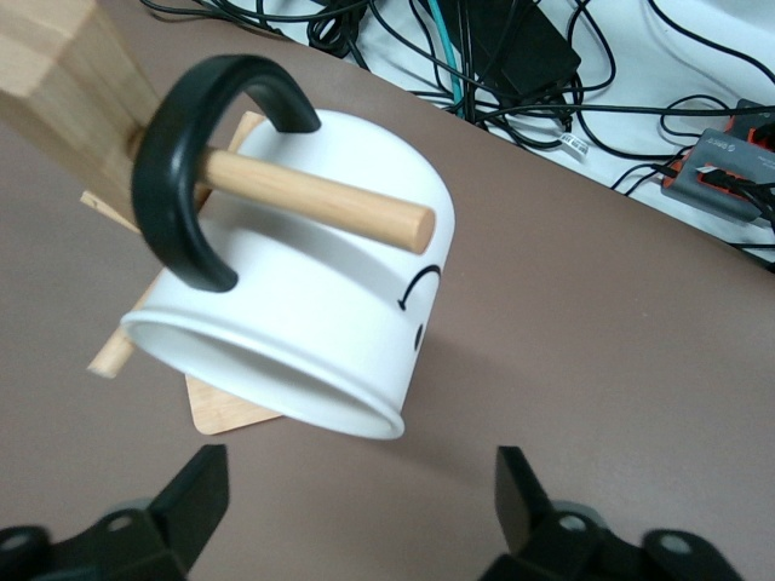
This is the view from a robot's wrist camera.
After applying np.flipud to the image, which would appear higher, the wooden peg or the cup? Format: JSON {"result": "the cup"}
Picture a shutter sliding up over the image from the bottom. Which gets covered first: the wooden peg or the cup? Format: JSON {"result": "the cup"}
